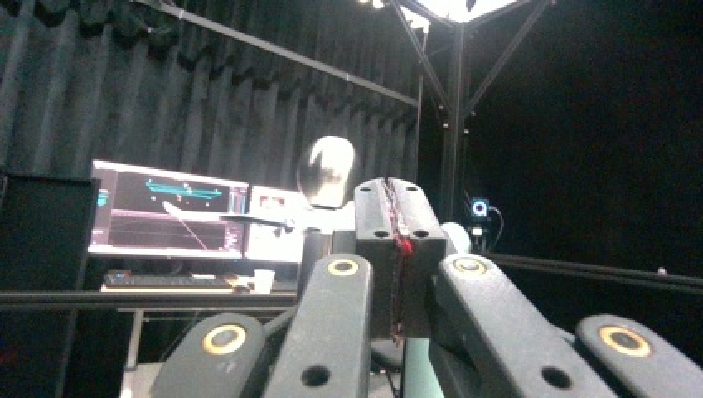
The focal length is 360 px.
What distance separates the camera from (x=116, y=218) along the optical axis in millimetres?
1372

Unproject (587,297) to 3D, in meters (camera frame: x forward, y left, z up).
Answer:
(1.140, -0.754, -0.313)

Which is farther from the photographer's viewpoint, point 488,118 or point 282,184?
point 282,184

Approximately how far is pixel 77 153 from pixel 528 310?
203.1 centimetres

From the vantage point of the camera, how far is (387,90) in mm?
2550

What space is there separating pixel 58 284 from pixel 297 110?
4.723 feet

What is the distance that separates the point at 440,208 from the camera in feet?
5.23

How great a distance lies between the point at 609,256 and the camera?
1128 mm

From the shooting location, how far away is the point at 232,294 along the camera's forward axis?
108.5 centimetres

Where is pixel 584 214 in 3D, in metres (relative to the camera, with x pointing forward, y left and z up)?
(1.203, -0.784, -0.051)

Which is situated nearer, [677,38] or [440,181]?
[677,38]

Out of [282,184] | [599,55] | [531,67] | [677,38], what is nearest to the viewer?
[677,38]

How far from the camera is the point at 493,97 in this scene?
1538mm

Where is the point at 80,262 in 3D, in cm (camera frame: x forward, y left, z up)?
(129.2, 98.1, -22.9)

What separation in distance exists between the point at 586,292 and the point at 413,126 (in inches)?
70.37

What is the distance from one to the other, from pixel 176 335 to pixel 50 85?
1264 millimetres

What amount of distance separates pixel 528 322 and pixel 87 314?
2097 millimetres

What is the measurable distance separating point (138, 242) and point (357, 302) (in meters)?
1.59

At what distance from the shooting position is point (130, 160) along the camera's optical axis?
1741 millimetres

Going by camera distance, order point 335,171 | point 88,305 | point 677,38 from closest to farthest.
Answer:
point 335,171 < point 88,305 < point 677,38

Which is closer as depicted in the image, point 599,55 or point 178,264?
point 599,55

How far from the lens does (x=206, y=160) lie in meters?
1.93

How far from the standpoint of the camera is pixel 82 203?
1.33 meters
